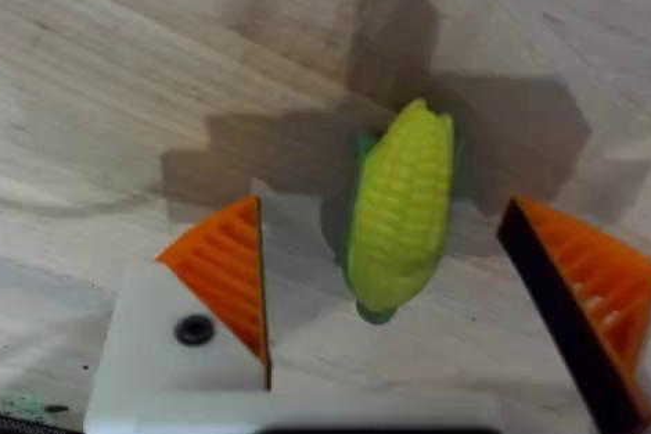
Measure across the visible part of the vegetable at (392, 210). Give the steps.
Actual size ≈ 3.2 cm
Opposite edges: (353, 205), (447, 218)
Size in the image = sqrt((447 - 353)^2 + (218 - 205)^2) = 95 px
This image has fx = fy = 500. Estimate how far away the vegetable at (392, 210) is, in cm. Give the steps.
Depth = focal length * actual size / size in the image = 500 * 3.2 / 95 = 16.8 cm
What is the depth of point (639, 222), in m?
0.203
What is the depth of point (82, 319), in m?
0.241
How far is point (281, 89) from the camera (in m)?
0.174
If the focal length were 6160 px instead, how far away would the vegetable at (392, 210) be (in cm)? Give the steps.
Depth = focal length * actual size / size in the image = 6160 * 3.2 / 95 = 207.5 cm
